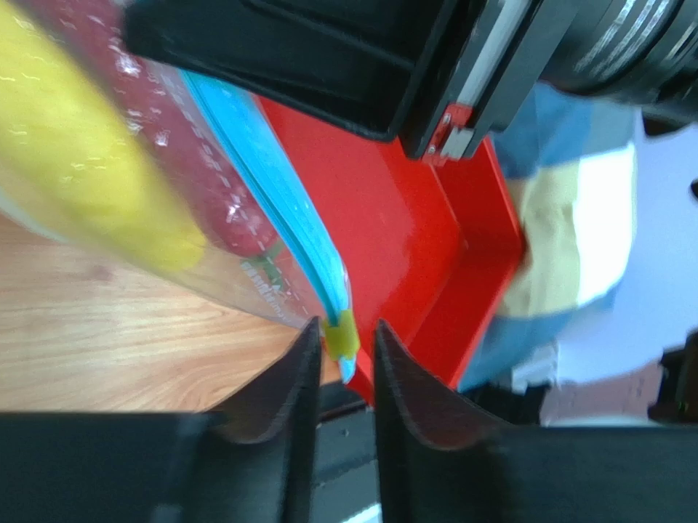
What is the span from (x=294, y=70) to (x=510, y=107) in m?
0.062

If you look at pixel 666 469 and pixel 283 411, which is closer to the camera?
pixel 666 469

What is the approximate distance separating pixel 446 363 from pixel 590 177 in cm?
29.7

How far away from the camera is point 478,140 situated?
0.441 feet

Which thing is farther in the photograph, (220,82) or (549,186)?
(549,186)

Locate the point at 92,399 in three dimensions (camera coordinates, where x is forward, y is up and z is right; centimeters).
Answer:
(32.0, -9.4, -17.5)

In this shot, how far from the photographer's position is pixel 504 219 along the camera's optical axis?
22.59 inches

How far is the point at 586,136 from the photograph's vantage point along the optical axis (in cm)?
55.6

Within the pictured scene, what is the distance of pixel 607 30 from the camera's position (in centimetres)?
12.5

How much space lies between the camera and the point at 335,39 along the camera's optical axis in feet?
0.429

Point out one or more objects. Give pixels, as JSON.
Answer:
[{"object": "yellow banana", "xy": [43, 120]}]

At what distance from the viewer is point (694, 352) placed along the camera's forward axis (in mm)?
366

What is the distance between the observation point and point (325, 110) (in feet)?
0.456

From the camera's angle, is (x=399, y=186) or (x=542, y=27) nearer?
(x=542, y=27)

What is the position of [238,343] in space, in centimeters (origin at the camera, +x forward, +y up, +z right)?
(39.9, -7.0, -9.4)

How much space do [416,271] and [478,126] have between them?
0.443 m

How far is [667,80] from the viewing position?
14.2 centimetres

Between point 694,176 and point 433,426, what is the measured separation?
0.873 metres
